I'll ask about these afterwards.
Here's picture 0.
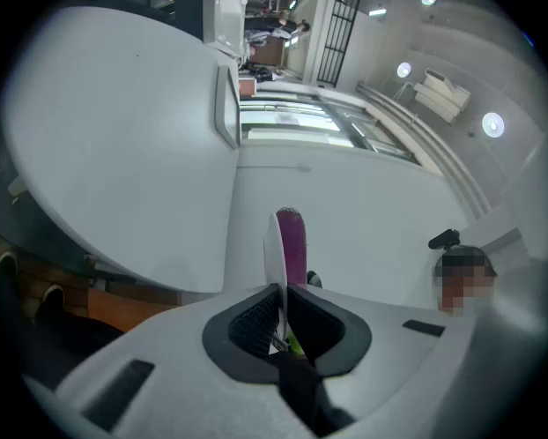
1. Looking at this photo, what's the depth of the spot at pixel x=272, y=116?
About 2051mm.
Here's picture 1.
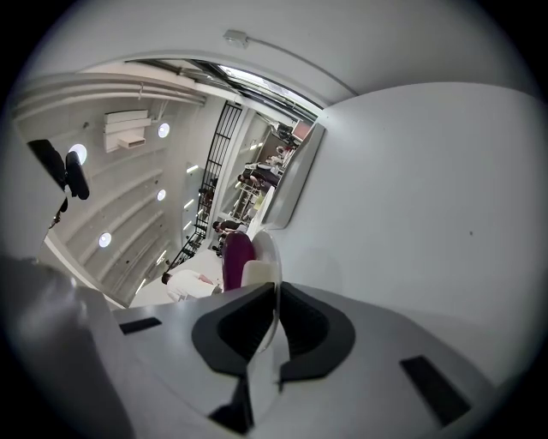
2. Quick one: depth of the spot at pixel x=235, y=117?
It's 3949mm away.
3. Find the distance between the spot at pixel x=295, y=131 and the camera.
Somewhere near 2816mm.
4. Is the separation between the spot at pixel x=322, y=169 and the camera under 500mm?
Yes
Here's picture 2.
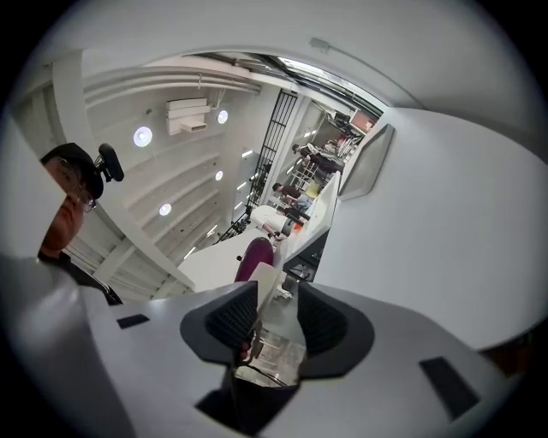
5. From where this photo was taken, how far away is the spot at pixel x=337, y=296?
Roughly 71mm from the viewpoint.
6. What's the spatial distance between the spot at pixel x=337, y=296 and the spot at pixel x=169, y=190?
5580mm or so.
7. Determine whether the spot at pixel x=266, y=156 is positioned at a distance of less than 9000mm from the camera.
Yes
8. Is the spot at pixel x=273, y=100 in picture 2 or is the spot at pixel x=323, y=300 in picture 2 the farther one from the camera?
The spot at pixel x=273, y=100 in picture 2 is the more distant one.
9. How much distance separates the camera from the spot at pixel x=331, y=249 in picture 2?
Somewhere near 475mm.
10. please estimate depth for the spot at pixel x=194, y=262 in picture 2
Around 3740mm.
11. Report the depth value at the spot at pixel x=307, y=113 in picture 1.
About 1991mm from the camera.
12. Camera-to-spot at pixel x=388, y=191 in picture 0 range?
1050mm, roughly.
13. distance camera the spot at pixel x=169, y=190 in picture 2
Around 3860mm.
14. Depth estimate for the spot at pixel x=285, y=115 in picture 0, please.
Its depth is about 2102mm.
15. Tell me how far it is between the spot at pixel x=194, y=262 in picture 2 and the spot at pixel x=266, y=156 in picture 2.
About 5180mm.
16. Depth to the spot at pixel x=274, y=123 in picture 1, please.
Somewhere near 3346mm.
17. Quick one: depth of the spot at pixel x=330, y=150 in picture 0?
I'd say 1163mm.
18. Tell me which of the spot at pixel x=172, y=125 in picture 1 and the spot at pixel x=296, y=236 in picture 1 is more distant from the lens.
My answer is the spot at pixel x=172, y=125 in picture 1.
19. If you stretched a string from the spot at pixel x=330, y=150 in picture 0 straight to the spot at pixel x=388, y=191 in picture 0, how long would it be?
Around 715mm.
